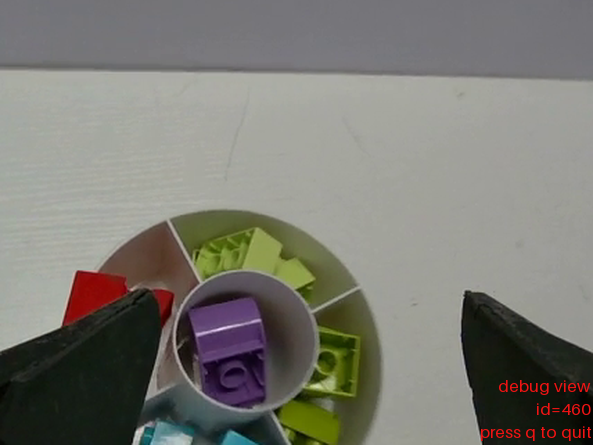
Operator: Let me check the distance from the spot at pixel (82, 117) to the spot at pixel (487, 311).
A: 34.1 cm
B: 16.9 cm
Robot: A
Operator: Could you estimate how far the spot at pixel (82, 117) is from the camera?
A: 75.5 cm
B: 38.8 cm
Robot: B
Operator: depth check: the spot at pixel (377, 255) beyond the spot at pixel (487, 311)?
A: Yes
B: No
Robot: A
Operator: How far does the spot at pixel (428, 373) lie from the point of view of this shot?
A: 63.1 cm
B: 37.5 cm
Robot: B
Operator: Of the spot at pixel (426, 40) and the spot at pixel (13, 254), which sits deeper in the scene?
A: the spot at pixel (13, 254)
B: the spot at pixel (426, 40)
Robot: B
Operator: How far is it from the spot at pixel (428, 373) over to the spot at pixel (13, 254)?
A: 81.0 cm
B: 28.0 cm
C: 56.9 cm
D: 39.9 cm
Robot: B
